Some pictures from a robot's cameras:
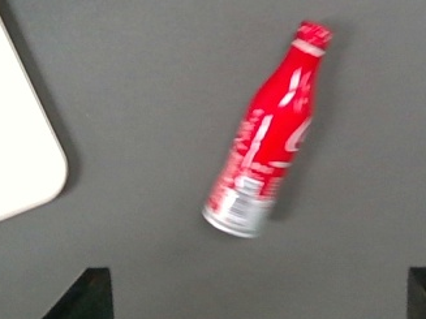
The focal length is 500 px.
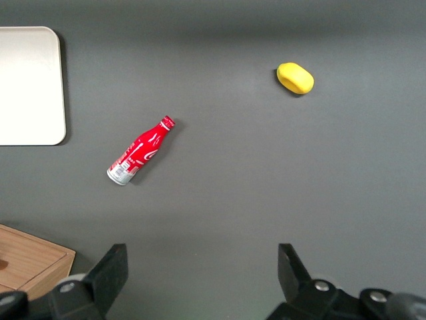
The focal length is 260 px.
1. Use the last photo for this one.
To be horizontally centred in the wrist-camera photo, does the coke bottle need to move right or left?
right
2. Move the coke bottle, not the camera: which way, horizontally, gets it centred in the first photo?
left
